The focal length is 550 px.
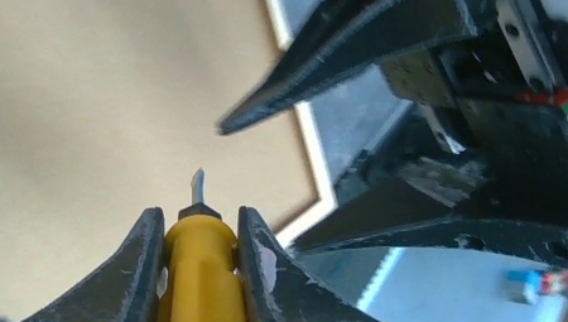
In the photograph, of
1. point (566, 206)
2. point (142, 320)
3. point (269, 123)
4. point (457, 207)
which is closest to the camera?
point (142, 320)

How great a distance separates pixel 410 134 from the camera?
624 mm

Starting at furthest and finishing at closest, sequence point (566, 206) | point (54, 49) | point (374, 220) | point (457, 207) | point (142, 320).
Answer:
point (54, 49) → point (374, 220) → point (457, 207) → point (566, 206) → point (142, 320)

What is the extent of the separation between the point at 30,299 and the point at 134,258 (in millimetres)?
241

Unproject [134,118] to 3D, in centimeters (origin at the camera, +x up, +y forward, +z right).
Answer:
(2.9, 35.5, -10.0)

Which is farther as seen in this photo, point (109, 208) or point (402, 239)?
point (109, 208)

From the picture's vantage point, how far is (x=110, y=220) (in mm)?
342

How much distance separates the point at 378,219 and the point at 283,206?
0.765ft

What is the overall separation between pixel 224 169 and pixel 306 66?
0.219 metres

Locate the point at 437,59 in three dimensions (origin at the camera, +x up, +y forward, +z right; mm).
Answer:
(39, 221, 58)

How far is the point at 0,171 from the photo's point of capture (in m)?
0.287

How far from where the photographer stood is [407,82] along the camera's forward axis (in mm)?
250

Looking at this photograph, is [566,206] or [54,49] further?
[54,49]

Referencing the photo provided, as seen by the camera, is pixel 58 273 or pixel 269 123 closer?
pixel 58 273

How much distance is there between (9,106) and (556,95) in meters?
0.263

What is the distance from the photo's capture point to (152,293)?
87mm

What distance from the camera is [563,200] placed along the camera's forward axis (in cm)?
20.6

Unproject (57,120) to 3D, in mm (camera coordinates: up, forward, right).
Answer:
(24, 313, -136)

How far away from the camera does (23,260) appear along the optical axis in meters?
0.297

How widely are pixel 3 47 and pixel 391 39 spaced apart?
21.7 centimetres

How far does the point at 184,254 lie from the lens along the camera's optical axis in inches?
4.23

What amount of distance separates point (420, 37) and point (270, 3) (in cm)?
28.8

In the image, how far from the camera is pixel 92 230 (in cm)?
33.2
